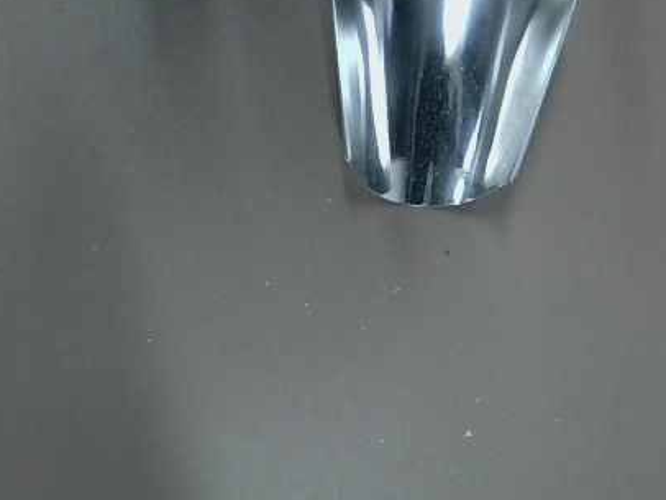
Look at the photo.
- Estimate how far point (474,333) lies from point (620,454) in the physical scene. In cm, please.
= 8.6
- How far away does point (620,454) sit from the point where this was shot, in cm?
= 33.1
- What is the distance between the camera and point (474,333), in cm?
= 32.7
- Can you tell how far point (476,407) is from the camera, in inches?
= 12.9
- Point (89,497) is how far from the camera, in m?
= 0.313
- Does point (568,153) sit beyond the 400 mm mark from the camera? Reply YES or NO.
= NO
